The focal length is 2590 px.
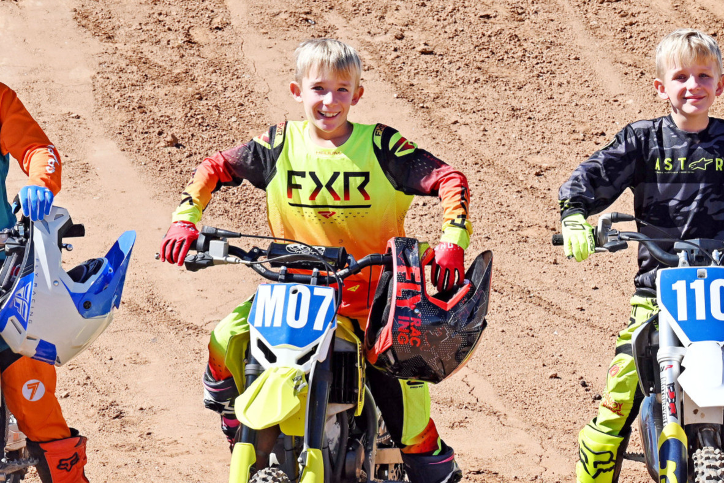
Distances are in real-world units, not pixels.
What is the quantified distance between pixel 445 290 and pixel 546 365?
6232 millimetres

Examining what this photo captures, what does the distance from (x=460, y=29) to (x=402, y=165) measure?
13232 millimetres

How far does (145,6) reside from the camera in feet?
78.4

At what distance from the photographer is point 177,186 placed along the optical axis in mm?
20091

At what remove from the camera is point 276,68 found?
22.5 m

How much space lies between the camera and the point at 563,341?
55.3ft

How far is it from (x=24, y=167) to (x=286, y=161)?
3.66 ft

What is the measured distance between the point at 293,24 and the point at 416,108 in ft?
6.99

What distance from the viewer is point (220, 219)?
19668 mm

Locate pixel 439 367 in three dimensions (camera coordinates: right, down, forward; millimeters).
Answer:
(303, 492, 10137)

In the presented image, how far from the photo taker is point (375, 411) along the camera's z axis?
11.0 meters

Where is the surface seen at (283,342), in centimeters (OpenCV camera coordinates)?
(-29, 37, 960)

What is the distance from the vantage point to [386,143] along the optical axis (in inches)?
421

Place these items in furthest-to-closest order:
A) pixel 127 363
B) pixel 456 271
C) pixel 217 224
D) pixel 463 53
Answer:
pixel 463 53, pixel 217 224, pixel 127 363, pixel 456 271

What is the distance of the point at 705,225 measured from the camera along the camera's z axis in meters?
11.3

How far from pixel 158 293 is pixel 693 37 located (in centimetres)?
762

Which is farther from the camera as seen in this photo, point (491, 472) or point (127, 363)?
point (127, 363)

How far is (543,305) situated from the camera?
17.7 metres

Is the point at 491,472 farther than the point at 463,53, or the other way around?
the point at 463,53

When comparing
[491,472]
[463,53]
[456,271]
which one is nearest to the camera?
[456,271]

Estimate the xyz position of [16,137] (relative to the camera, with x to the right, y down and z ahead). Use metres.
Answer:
(-1.46, -0.44, 10.95)

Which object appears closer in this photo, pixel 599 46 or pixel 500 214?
pixel 500 214

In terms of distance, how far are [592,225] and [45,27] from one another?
43.0 ft
